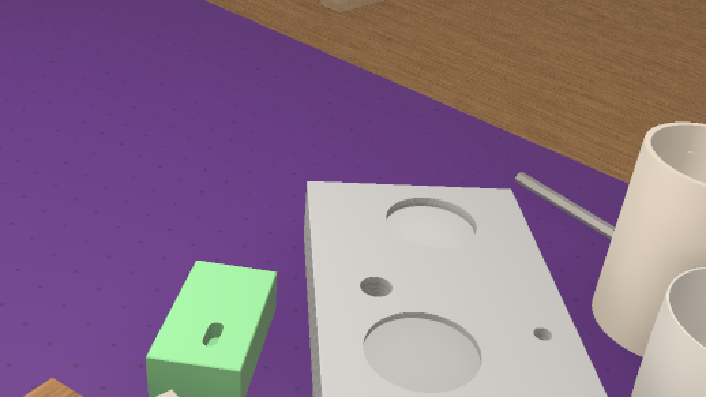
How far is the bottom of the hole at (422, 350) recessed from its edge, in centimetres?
0.3 cm
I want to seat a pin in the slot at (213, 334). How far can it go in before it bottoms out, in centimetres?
0.8 cm
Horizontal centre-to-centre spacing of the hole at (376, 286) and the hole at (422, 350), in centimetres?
4.4 cm
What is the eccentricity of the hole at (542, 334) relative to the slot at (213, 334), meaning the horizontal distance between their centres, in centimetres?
13.9 cm
